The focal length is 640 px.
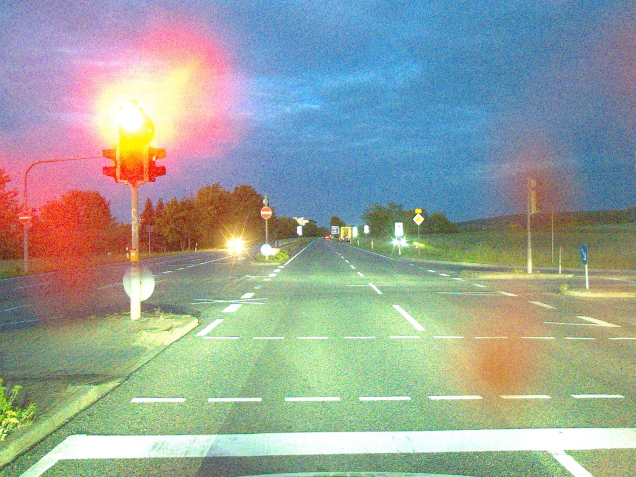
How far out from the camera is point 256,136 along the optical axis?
34817 mm

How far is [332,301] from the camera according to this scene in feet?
50.3

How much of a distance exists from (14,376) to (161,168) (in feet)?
14.5

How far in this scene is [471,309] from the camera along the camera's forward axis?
45.6 feet

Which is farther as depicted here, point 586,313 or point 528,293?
point 528,293

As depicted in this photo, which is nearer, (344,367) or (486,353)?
(344,367)

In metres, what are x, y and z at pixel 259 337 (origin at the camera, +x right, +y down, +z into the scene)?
(-0.90, 1.44, 9.87)

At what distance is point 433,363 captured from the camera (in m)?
7.82

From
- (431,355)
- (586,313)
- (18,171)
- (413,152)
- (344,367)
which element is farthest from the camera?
(413,152)

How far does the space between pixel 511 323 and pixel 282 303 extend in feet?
18.3

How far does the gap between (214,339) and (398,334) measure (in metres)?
2.86

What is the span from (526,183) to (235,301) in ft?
49.4

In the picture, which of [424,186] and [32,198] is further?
[424,186]

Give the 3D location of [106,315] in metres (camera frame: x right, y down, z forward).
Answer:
(-4.15, 1.44, 12.67)

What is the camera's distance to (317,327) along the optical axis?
10.9 metres

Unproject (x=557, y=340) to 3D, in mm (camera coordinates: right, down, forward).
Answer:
(3614, 1472, 9646)

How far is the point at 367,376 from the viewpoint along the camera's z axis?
7.09m

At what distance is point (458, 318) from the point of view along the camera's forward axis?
12.1m

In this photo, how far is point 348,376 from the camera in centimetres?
705

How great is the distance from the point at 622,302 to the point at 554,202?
18.4 m

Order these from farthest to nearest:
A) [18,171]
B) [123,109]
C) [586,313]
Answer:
[18,171] > [586,313] > [123,109]

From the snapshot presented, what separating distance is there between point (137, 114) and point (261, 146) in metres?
24.6

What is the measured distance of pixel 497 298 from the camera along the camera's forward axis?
16.5 meters
